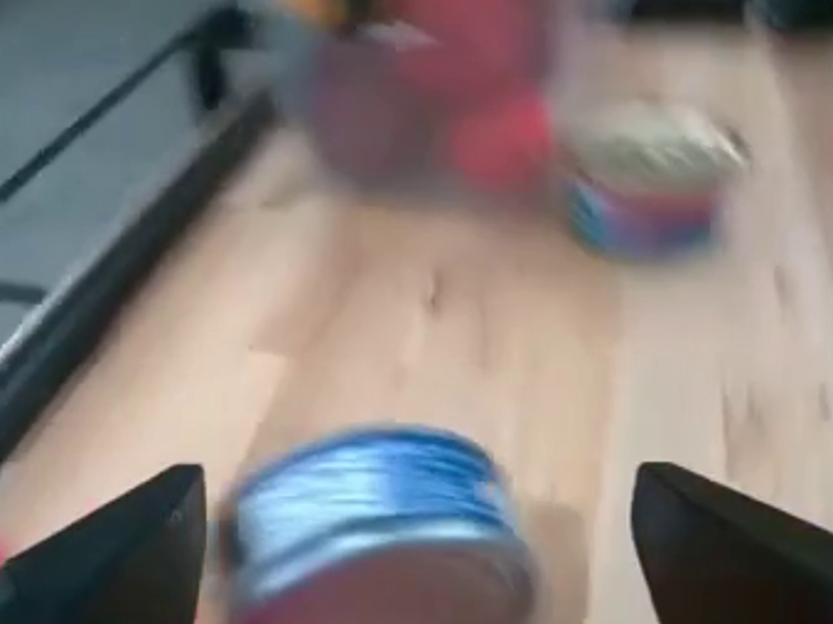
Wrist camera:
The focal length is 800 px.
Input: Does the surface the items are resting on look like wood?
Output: Yes, it looks like light-coloured wood with visible grain and knots.
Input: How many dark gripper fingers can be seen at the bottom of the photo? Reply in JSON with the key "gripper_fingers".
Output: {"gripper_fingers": 2}
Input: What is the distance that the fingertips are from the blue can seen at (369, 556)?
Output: around 8.1 cm
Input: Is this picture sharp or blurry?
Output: It is quite blurry, as if the camera was moving.
